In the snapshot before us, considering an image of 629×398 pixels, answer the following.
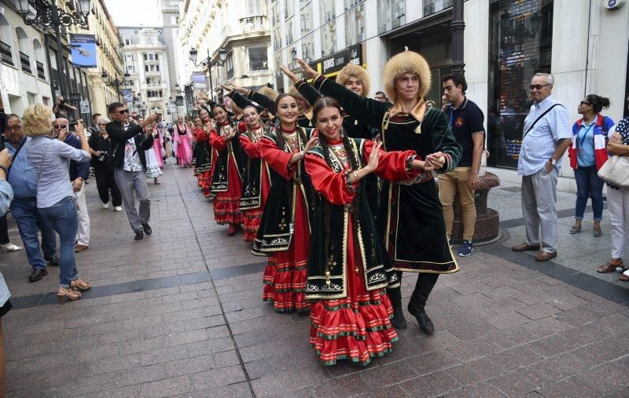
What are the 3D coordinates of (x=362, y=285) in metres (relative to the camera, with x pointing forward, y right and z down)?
(3.18, 0.33, 0.60)

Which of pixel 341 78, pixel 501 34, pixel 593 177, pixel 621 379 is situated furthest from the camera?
pixel 501 34

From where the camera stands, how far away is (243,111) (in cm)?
610

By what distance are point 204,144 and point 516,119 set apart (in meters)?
7.05

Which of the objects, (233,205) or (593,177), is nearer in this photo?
(593,177)

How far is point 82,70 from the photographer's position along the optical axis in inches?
1373

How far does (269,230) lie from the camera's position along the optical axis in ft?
13.8

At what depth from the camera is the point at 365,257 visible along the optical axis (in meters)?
3.18

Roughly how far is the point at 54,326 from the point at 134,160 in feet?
10.9

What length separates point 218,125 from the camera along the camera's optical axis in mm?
7547

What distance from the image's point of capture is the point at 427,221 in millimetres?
3416

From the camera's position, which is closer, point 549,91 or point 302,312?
point 302,312

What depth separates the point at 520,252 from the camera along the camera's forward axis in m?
5.50

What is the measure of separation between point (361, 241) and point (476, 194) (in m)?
3.35

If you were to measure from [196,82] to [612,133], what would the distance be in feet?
74.4

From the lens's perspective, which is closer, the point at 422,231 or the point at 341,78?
the point at 422,231

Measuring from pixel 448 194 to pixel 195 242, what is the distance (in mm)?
3865

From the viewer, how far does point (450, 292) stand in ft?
14.6

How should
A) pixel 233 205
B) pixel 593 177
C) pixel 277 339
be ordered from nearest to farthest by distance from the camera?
pixel 277 339 < pixel 593 177 < pixel 233 205

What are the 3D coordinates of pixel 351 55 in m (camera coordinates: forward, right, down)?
(18.11, 1.44, -5.67)

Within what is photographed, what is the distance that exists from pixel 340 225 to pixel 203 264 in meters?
3.24

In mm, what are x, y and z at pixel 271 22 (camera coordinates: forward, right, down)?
(31406, -2926, -12080)

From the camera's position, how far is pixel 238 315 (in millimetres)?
4238
